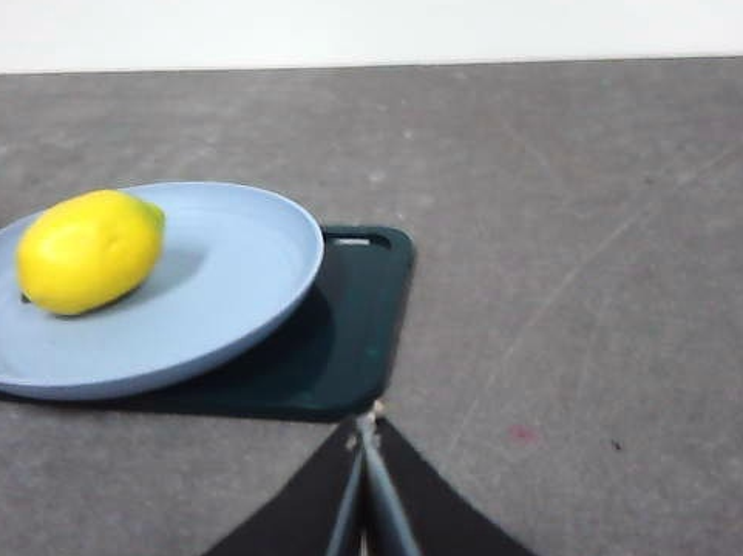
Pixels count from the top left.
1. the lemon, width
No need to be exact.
75 mm.
